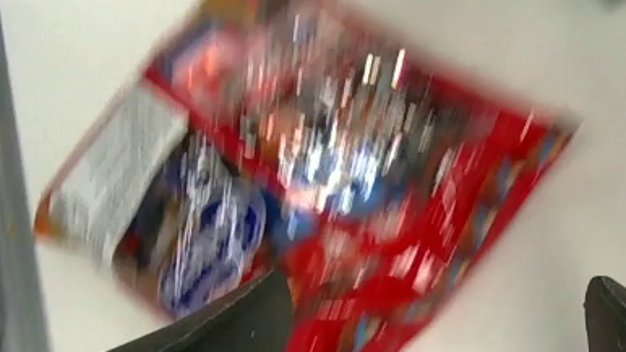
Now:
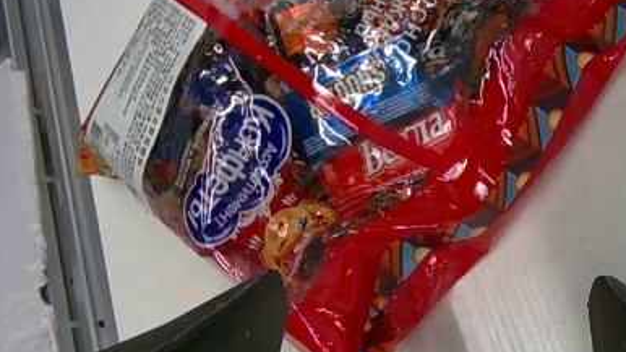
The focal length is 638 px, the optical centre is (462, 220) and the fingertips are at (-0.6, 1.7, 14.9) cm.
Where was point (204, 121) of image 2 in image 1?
[180, 207]
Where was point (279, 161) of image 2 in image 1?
[251, 247]
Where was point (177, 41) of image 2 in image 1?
[155, 133]
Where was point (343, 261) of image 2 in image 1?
[308, 332]
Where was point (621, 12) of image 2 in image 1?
[544, 143]
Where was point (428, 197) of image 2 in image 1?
[381, 281]
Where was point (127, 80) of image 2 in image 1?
[101, 161]
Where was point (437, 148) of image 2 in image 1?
[390, 241]
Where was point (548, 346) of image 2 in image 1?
out of view
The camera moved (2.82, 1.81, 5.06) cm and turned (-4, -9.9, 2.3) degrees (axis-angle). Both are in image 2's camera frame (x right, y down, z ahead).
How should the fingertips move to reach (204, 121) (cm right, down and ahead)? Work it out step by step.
Match in image 1: (180, 207)
Lens distortion: small
With the camera's turn undone = (180, 207) rotated by (4, 9.9, -2.3) degrees = (302, 173)
Disparity in x = 302 - 204 = 98 px
Pixels from centre = 302 - 462 = -160 px
Depth = (focal length · move right - pixels from centre · move ahead) / disparity = (638 · 2.82 - (-160) · 5.06) / 98 = (1799.16 - (-809.6)) / 98 = 2608.76 / 98 = 26.6 cm
Right of the camera = (x - centre x) · depth / focal length = (204 - 462) · 26.6 / 638 = -10.8 cm
Down from the camera = (y - centre y) · depth / focal length = (121 - 220) · 26.6 / 638 = -4.1 cm
Offset = (right, down, depth) - fingertips = (-10.8, -4.1, 26.6) - (-0.6, 1.7, 14.9) = (-10.2, -5.8, 11.7) cm
Between the fingers? no
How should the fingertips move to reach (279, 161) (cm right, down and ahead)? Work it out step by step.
Match in image 1: (251, 247)
Lens distortion: small
With the camera's turn undone = (251, 247) rotated by (4, 9.9, -2.3) degrees = (368, 208)
Disparity in x = 368 - 279 = 89 px
Pixels from centre = 368 - 462 = -94 px
Depth = (focal length · move right - pixels from centre · move ahead) / disparity = (638 · 2.82 - (-94) · 5.06) / 89 = (1799.16 - (-475.64)) / 89 = 2274.8 / 89 = 25.6 cm
Right of the camera = (x - centre x) · depth / focal length = (279 - 462) · 25.6 / 638 = -7.3 cm
Down from the camera = (y - centre y) · depth / focal length = (161 - 220) · 25.6 / 638 = -2.4 cm
Offset = (right, down, depth) - fingertips = (-7.3, -2.4, 25.6) - (-0.6, 1.7, 14.9) = (-6.7, -4.1, 10.7) cm
Between the fingers? no
